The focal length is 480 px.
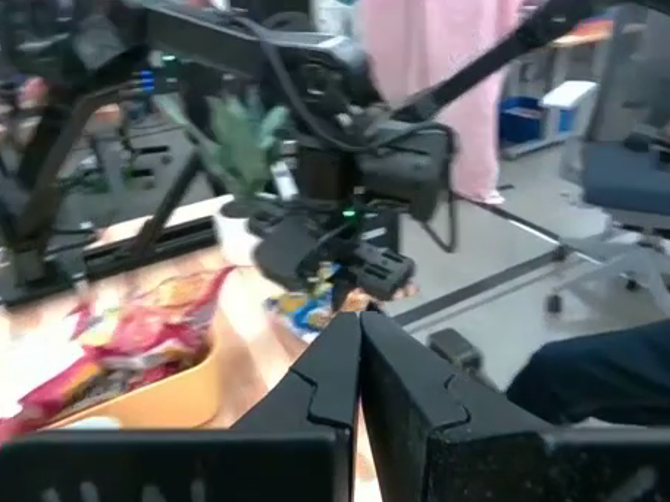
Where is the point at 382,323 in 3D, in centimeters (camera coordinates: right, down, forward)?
(1.0, 1.5, 9.8)

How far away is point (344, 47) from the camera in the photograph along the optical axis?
393mm

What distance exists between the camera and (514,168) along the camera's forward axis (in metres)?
3.469

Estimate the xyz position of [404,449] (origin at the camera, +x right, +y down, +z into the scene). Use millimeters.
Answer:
(10, 29, 70)

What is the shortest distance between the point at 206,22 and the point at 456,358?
375 mm

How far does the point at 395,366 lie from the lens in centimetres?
7.7

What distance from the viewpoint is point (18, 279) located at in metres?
0.643

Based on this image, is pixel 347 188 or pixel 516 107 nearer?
pixel 347 188

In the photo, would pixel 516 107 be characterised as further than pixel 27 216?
Yes

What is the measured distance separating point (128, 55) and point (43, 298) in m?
0.412

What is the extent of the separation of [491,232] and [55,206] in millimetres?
2394

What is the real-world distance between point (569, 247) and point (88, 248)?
2276 mm

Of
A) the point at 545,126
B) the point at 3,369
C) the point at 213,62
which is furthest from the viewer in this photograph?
the point at 545,126

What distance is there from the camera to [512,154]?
3715 mm

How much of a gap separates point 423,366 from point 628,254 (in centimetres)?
224.1

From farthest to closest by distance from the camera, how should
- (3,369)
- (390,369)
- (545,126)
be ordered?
(545,126), (3,369), (390,369)

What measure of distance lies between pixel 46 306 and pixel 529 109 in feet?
12.643

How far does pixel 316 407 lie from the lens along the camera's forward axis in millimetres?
63

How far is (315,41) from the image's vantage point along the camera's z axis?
0.390 metres

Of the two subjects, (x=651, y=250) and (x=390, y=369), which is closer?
(x=390, y=369)

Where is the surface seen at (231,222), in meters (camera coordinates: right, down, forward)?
(-0.150, -0.041, 0.679)

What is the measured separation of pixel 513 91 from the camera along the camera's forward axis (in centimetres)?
388.3

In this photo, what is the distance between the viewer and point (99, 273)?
0.698m
